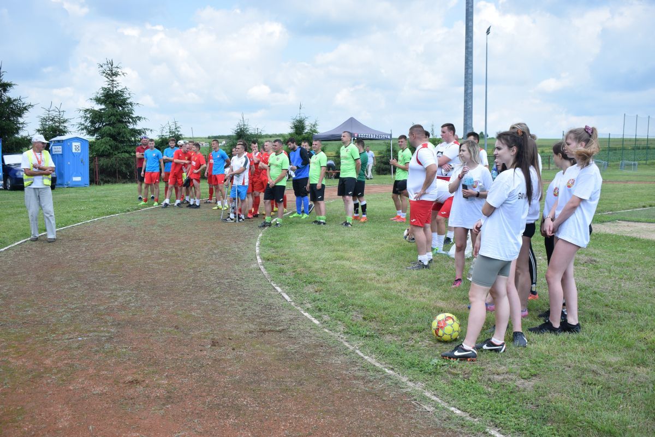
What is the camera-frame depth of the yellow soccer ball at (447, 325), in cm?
512.1
